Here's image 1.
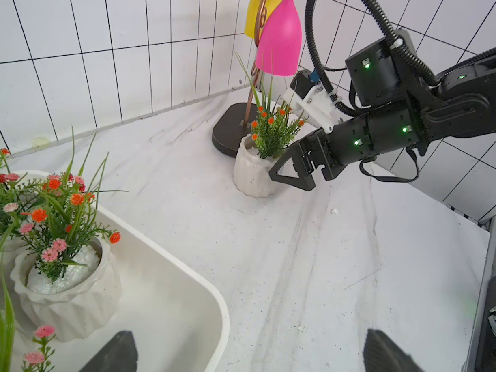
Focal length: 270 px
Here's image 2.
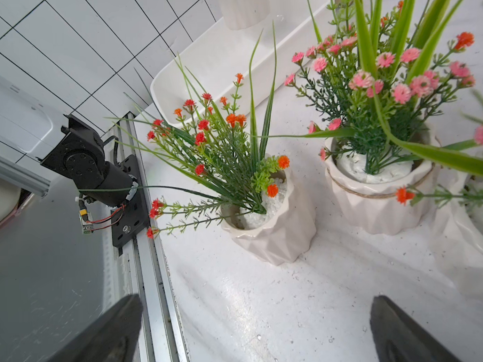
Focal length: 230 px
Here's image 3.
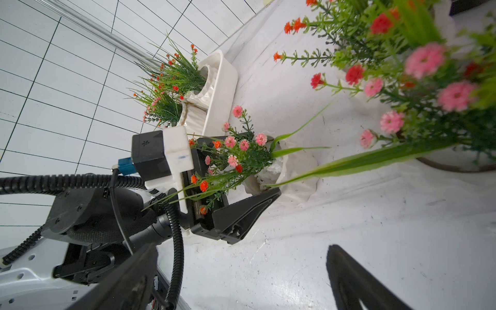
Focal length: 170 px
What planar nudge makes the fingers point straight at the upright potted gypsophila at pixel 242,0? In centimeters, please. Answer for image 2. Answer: Correction is 2.4cm left and 15.7cm up.
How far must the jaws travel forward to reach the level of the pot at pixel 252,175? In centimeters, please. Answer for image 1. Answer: The pot at pixel 252,175: 37.4cm.
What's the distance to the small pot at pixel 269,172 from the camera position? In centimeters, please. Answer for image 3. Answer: It's roughly 21.8cm from the lens.
